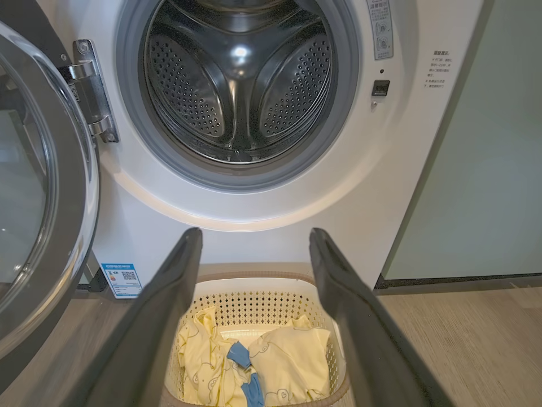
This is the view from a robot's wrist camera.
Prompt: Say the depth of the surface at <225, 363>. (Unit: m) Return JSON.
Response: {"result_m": 0.460}

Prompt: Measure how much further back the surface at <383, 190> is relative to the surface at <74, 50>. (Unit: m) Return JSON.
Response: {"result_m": 0.145}

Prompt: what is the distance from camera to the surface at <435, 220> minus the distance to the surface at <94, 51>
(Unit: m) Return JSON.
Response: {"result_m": 0.192}

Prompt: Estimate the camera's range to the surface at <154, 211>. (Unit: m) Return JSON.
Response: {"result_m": 0.471}

